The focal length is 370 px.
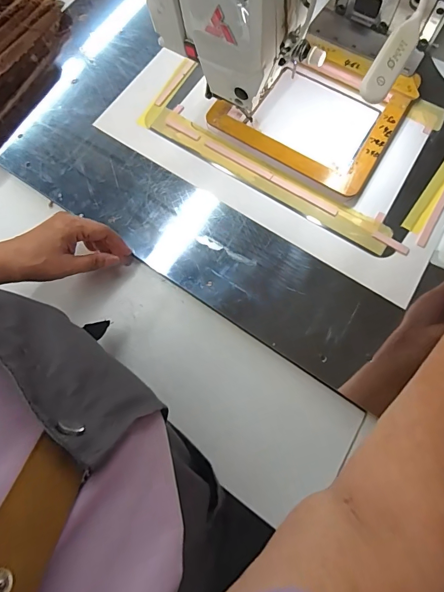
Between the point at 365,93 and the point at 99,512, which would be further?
the point at 365,93

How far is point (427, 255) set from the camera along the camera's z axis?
0.460 m

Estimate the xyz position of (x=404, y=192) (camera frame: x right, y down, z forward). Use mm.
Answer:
(251, -148, 473)

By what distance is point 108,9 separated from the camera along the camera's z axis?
1.912 ft

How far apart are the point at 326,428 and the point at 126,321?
26.8cm

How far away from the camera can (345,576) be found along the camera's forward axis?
9.42 inches

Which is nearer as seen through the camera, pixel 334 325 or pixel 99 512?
pixel 99 512

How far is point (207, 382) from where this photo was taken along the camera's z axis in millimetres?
491

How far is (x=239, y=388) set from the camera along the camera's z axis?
485mm

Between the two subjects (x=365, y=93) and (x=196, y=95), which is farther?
(x=196, y=95)

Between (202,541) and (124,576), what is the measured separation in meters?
0.225

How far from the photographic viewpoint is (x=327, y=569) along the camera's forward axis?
242 millimetres

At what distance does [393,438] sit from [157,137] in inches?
18.15

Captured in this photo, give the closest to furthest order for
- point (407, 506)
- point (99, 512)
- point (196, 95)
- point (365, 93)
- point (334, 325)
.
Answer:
1. point (99, 512)
2. point (407, 506)
3. point (365, 93)
4. point (334, 325)
5. point (196, 95)

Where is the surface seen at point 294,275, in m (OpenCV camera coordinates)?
(0.095, -0.036, 0.472)

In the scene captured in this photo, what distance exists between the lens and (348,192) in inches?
18.44

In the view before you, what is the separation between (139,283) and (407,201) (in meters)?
0.375

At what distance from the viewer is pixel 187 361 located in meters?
0.497

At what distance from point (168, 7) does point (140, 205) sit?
0.247 metres

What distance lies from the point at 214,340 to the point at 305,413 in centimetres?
13.4

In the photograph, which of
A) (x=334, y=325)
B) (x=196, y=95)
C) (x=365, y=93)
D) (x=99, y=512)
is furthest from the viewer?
(x=196, y=95)

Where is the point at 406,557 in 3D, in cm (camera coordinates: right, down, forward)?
(10.9, 14.1, 25.2)

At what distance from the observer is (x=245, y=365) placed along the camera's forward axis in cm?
48.9
